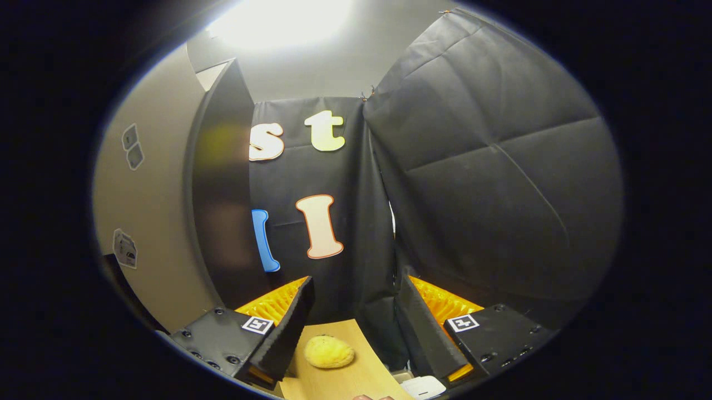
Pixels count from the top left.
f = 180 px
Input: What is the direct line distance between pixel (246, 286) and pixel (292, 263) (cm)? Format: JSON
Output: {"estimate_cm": 34.0}
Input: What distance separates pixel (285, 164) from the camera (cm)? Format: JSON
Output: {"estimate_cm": 72.4}
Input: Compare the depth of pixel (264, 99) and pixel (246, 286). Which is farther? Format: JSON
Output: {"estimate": "pixel (264, 99)"}
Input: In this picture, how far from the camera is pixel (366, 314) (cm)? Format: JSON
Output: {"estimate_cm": 76.5}
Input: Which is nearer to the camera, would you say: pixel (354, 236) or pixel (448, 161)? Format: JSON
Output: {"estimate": "pixel (448, 161)"}
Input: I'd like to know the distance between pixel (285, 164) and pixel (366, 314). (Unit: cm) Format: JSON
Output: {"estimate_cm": 92.3}
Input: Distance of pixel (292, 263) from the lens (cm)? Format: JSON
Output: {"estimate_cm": 68.5}
